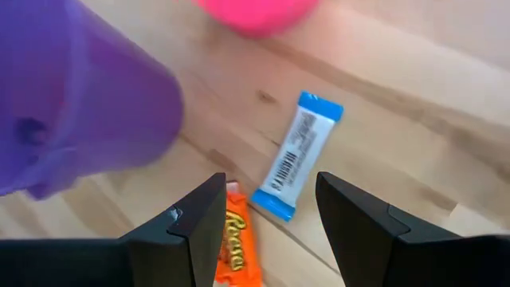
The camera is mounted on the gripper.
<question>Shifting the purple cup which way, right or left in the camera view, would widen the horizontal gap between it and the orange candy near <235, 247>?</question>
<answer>Left.</answer>
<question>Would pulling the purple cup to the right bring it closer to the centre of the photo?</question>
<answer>Yes.</answer>
